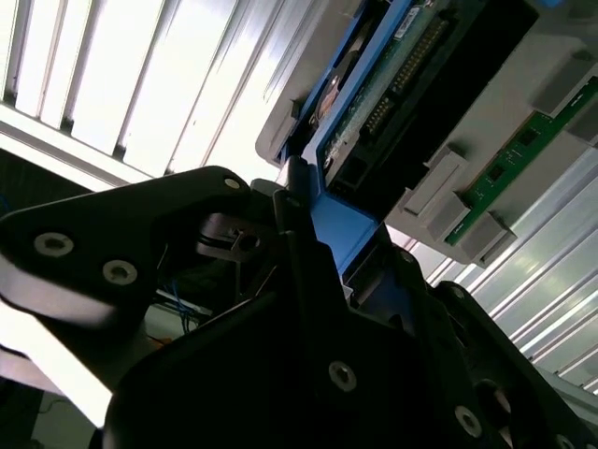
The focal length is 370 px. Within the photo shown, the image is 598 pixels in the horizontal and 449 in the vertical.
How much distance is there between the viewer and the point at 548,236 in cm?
30.5

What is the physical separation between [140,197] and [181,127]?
196mm

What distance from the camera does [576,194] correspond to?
0.938ft

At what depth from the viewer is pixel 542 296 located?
33.8cm

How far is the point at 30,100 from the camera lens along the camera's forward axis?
25.9 centimetres

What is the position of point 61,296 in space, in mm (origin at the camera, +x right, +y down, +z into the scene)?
(-40, 13, 62)

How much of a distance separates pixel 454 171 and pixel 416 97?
175 millimetres

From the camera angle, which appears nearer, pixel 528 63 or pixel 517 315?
pixel 528 63

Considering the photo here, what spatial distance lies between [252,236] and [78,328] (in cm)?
5.3

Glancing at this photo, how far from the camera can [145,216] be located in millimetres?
82

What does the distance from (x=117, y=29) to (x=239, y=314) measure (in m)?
0.24

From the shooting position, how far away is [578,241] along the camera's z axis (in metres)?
0.31

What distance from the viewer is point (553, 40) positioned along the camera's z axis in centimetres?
22.4

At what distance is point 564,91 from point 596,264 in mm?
177

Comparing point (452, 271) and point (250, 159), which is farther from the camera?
point (452, 271)

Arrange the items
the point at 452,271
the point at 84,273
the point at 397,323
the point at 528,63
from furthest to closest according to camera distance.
the point at 452,271, the point at 528,63, the point at 397,323, the point at 84,273

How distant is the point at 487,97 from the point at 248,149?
167mm

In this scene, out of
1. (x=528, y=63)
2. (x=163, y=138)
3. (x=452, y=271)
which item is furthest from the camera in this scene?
(x=452, y=271)

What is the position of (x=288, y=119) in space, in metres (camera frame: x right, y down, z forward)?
(-0.007, -0.069, 0.246)

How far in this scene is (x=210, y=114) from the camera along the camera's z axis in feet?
0.86

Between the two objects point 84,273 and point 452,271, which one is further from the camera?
point 452,271

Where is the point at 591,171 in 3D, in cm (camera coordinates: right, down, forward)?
(22.2, -3.9, 27.7)

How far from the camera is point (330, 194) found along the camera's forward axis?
12.2cm
